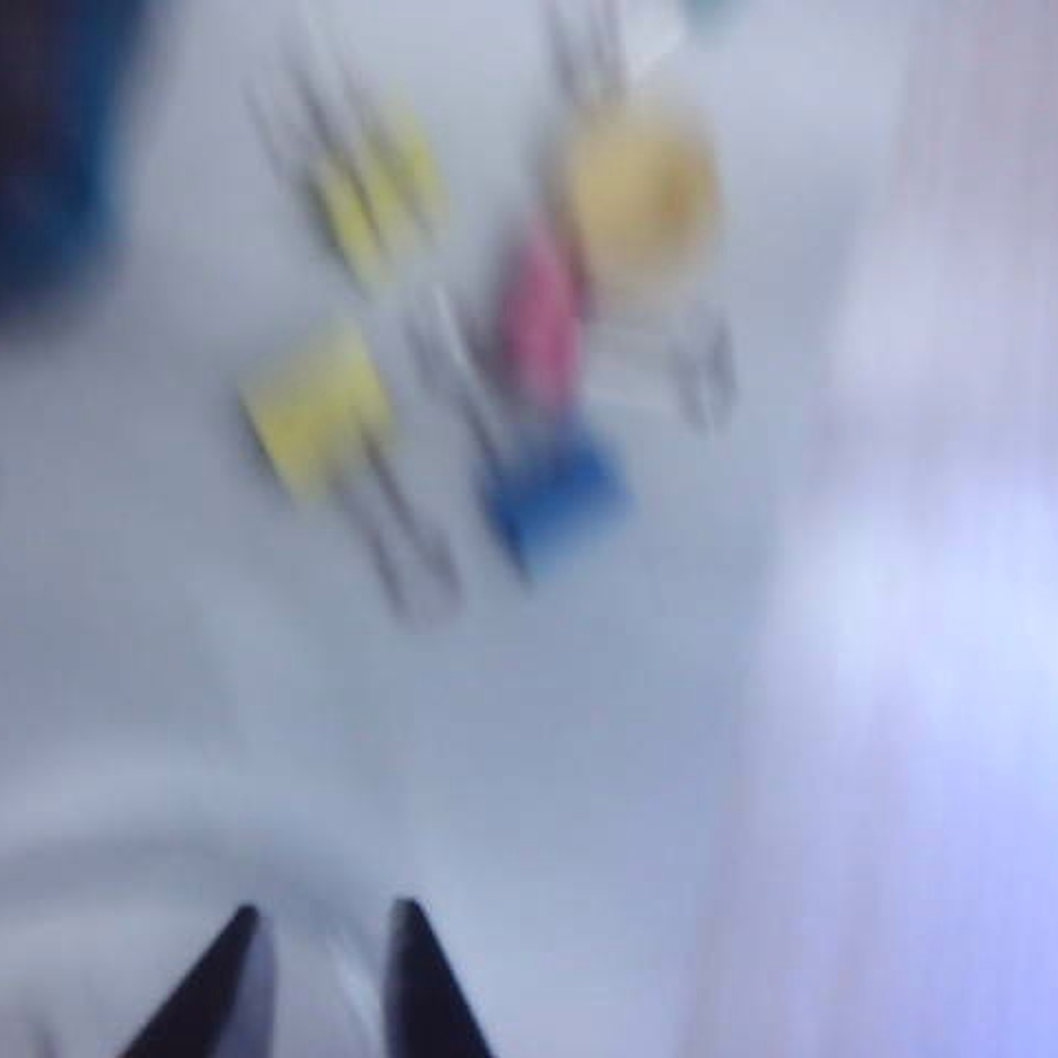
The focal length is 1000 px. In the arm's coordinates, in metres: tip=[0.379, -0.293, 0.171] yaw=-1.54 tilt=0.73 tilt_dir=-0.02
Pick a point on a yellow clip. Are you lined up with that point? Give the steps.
Yellow clip: at (318, 413)
Where the gripper would land if lowered vertically: (355, 847)
Gap right in the picture ≈ -0.011 m
Gap up in the picture ≈ 0.079 m
Picture right, in the arm's axes = (cos(yaw), sin(yaw)) = (cos(-1.54), sin(-1.54)) = (0.031, -1.000)
Picture up, in the arm's axes = (-sin(yaw), cos(yaw)) = (1.000, 0.031)
Move = gap right * picture right + gap up * picture up = -0.011 * (0.031, -1.000) + 0.079 * (1.000, 0.031) = (0.079, 0.013) m
New position = tip + move = (0.379, -0.293) + (0.079, 0.013) = (0.458, -0.280) m
Distance to move = sqrt(0.079^2 + 0.013^2) = 0.080 m
Lined up (within 0.02 m)? 0.080 >= 0.02, so no
